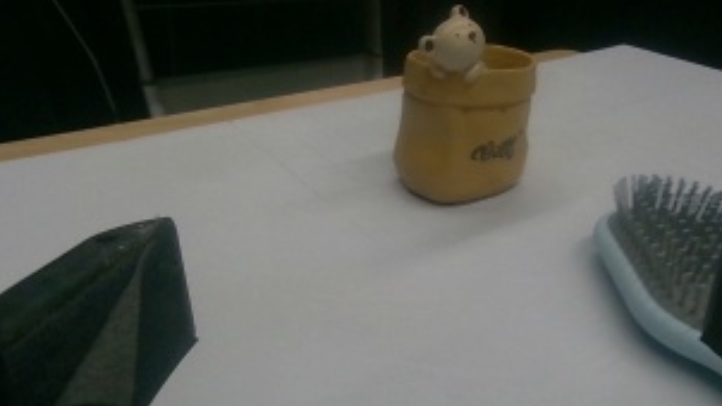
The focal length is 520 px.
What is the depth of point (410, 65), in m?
0.287
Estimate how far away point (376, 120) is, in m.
0.436
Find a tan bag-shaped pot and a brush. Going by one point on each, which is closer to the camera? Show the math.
Tan bag-shaped pot: at (464, 127), depth ≈ 28.9 cm
Brush: at (658, 240), depth ≈ 23.9 cm
Depths: 23.9 < 28.9
Answer: brush
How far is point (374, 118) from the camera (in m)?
0.439
